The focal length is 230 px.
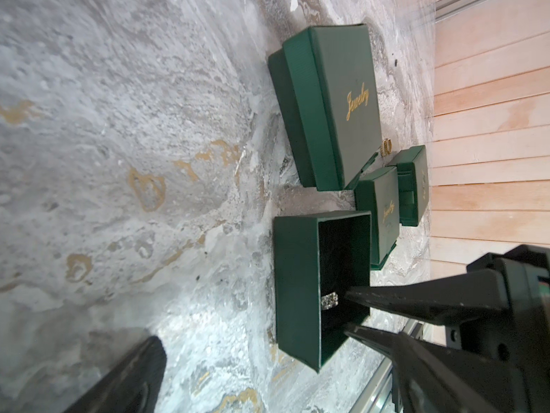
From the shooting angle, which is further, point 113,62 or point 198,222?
point 198,222

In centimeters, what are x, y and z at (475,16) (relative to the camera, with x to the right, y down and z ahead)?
(50.4, -44.5, 59.6)

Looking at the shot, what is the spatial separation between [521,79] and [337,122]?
2.372 feet

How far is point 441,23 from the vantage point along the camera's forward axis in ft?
2.097

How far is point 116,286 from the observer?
84mm

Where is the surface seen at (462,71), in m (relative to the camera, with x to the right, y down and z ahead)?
(0.490, -0.330, 0.616)

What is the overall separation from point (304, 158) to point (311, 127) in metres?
0.023

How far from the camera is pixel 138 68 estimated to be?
90 mm

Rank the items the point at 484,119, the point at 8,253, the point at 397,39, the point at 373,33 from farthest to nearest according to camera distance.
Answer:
1. the point at 484,119
2. the point at 397,39
3. the point at 373,33
4. the point at 8,253

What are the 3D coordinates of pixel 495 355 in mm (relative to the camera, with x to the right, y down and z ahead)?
(109, 69, 114)

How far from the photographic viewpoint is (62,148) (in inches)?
2.91

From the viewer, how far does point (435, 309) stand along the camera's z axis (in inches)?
5.09

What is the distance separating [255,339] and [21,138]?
0.422ft

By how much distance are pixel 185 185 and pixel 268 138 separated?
2.38 inches

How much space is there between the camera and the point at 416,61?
45.3cm

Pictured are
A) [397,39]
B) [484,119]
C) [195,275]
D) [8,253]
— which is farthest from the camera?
[484,119]

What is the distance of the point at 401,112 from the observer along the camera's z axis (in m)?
0.370

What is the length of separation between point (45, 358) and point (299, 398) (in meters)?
0.159

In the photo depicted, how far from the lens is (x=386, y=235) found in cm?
25.5

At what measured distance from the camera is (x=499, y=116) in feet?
1.893

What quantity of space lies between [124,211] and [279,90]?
10.7 centimetres

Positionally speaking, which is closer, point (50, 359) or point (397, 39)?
point (50, 359)

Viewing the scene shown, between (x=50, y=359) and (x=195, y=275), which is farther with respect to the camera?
(x=195, y=275)
